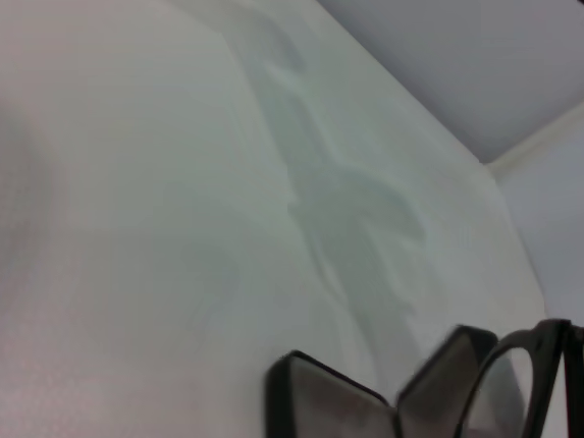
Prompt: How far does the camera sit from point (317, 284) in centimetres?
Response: The distance from the camera to point (317, 284) is 31.6 cm.

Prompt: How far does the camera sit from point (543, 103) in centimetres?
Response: The distance from the camera to point (543, 103) is 67.6 cm.

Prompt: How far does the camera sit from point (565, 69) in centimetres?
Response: The distance from the camera to point (565, 69) is 64.6 cm.

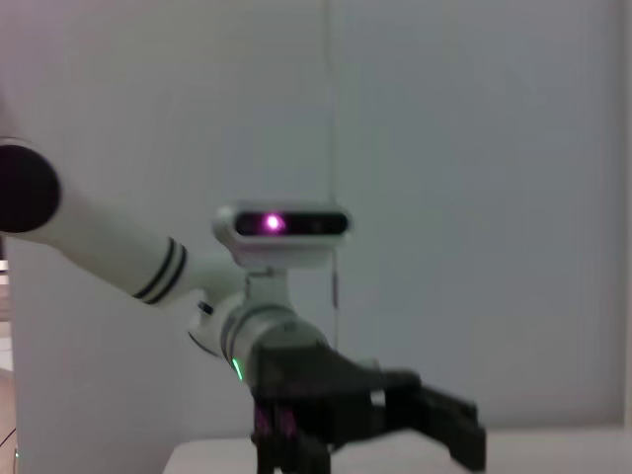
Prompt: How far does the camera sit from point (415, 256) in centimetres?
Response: The distance from the camera to point (415, 256) is 71.7 cm.

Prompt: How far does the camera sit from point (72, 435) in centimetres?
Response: The distance from the camera to point (72, 435) is 69.3 cm.

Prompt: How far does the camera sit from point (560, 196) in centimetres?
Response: The distance from the camera to point (560, 196) is 72.9 cm.

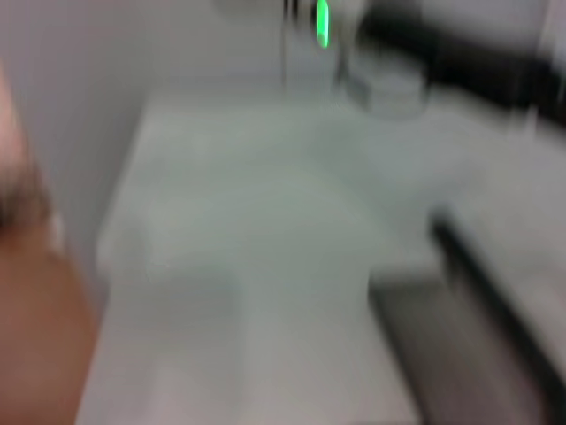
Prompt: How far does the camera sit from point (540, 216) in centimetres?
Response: The distance from the camera to point (540, 216) is 54.8 cm.

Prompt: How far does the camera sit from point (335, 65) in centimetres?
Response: The distance from the camera to point (335, 65) is 74.9 cm.

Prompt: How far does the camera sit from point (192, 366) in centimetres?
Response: The distance from the camera to point (192, 366) is 37.8 cm.

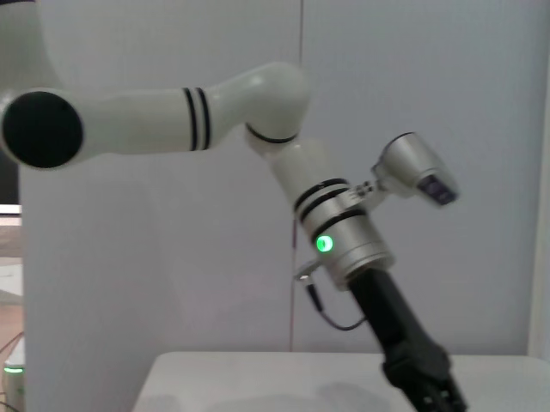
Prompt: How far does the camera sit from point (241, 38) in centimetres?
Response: The distance from the camera to point (241, 38) is 69.8 cm.

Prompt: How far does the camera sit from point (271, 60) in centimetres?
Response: The distance from the camera to point (271, 60) is 70.8 cm.

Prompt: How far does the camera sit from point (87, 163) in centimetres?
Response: The distance from the camera to point (87, 163) is 69.2 cm.

